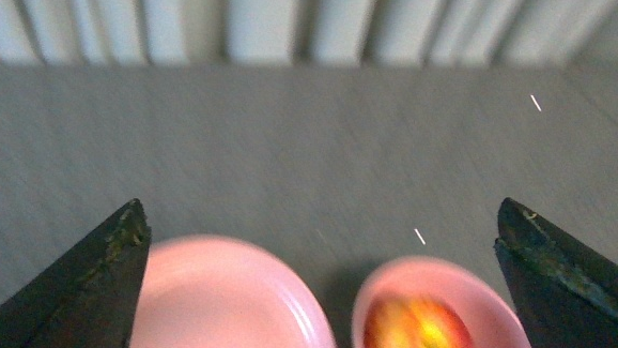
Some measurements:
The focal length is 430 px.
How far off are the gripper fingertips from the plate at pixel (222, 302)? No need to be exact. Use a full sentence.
Measured from the fingertips, the plate at pixel (222, 302) is 29 centimeters away.
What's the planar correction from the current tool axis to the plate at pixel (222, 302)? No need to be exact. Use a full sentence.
The gripper should go 5 centimeters to the left and 24 centimeters down.
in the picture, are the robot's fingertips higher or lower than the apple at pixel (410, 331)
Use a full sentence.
In the picture, the robot's fingertips appear higher than the apple at pixel (410, 331).
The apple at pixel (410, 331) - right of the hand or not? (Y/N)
Y
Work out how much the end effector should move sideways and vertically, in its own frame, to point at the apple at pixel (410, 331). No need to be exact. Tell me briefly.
You'd move 9 centimeters to the right and 21 centimeters down.
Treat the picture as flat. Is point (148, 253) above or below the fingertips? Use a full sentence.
In the picture, point (148, 253) is below the fingertips.
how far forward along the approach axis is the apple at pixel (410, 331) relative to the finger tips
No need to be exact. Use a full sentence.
Ignoring sideways offset, the apple at pixel (410, 331) is ahead of the fingertips along the gripper's pointing direction by 10 centimeters.
